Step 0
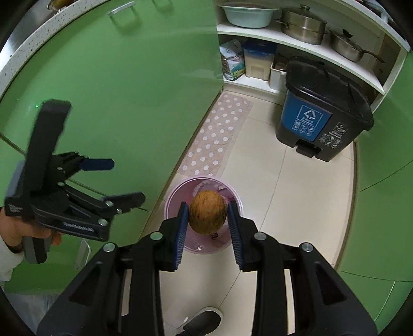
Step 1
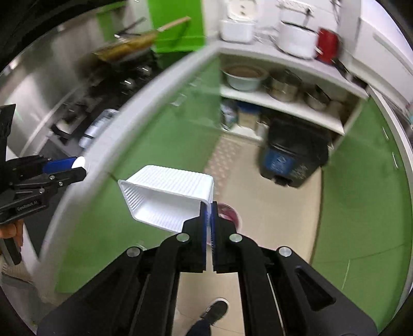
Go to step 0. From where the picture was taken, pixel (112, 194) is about 411 mm away.
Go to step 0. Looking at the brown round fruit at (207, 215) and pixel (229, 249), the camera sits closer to the brown round fruit at (207, 215).
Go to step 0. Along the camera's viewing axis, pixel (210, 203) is 120 mm out.
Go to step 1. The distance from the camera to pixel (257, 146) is 1285 mm.
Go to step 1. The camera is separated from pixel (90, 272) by 298 mm.
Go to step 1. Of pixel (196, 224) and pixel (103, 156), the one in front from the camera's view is pixel (196, 224).
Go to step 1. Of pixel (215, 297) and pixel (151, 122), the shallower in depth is pixel (151, 122).
